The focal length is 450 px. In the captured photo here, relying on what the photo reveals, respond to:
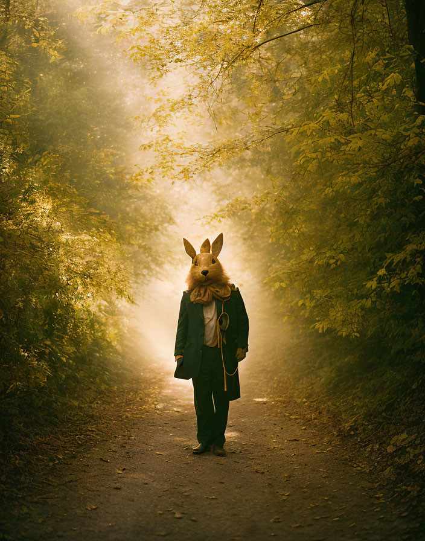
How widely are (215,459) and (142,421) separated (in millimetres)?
2042

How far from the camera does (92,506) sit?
3787mm

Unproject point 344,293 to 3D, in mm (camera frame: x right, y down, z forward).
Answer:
(1827, 314, 6195)

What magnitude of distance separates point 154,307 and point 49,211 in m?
23.6

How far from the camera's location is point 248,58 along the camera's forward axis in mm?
6562

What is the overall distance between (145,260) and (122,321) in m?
2.04

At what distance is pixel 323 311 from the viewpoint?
7082 millimetres

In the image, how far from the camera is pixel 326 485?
14.6ft

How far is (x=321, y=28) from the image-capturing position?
6848 mm

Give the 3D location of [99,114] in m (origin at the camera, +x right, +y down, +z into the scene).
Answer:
(-2.92, -4.03, 11.55)

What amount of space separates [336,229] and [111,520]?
5215 millimetres

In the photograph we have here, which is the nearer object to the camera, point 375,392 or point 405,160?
point 405,160

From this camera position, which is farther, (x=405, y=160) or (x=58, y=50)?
(x=58, y=50)

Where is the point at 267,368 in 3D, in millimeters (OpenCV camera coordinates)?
(1657, 2925, 13414)

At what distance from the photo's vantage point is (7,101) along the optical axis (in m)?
6.04

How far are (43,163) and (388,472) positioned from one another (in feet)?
19.8

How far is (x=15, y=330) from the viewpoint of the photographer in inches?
201

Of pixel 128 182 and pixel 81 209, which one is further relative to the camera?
pixel 128 182

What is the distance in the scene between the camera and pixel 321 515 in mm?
3762

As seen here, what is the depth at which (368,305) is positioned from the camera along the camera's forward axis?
5418 mm

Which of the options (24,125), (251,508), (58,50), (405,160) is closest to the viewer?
(251,508)

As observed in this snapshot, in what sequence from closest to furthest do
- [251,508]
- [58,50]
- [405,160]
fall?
[251,508]
[405,160]
[58,50]

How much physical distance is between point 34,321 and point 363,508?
4.32 metres
